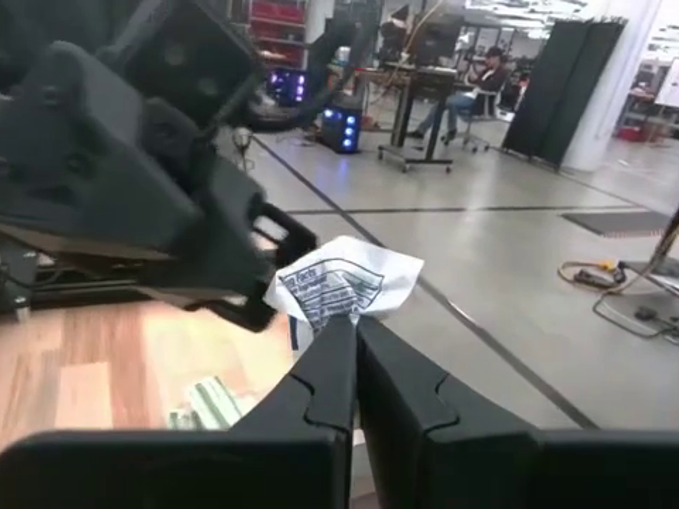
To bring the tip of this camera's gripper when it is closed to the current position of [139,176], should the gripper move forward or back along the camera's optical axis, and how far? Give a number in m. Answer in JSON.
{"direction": "forward", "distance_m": 0.023}

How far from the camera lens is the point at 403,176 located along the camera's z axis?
453.3cm

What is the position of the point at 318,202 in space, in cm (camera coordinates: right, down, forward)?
(-16.2, -39.7, 354.1)

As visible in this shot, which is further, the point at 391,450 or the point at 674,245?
the point at 674,245

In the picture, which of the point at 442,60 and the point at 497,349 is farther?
the point at 442,60

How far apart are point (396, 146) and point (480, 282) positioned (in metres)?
2.567

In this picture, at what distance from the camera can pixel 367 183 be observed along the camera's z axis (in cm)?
417.9

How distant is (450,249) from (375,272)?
307.0cm

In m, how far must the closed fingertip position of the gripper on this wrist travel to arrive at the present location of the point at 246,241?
0.071

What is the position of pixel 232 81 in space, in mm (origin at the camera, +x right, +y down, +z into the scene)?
(-43, -70, 184)

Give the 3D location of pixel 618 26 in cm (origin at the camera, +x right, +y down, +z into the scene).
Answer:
(280.0, -229.7, 477.1)

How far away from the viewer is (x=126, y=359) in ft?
1.499

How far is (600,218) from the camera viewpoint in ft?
13.413

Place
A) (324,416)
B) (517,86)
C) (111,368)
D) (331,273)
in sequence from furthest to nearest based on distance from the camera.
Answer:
(517,86)
(111,368)
(331,273)
(324,416)

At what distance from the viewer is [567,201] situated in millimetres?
4426

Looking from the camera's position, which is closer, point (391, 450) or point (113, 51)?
point (391, 450)

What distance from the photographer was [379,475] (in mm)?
82

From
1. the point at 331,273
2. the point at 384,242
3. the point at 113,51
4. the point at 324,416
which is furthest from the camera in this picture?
the point at 384,242

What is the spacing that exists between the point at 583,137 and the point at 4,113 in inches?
234.13

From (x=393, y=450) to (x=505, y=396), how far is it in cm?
197.7

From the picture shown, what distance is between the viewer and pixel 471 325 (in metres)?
2.303

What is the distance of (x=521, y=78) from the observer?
5.274 metres

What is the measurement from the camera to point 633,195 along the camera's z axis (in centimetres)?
480.6

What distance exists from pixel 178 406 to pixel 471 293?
2352mm

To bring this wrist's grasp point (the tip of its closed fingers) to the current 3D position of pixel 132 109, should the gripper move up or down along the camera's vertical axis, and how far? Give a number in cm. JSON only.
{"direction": "up", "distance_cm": 6.6}

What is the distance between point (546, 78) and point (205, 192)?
5.780 m

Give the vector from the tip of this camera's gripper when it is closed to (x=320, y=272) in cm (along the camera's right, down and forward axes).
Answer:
(-0.8, -1.5, 0.3)
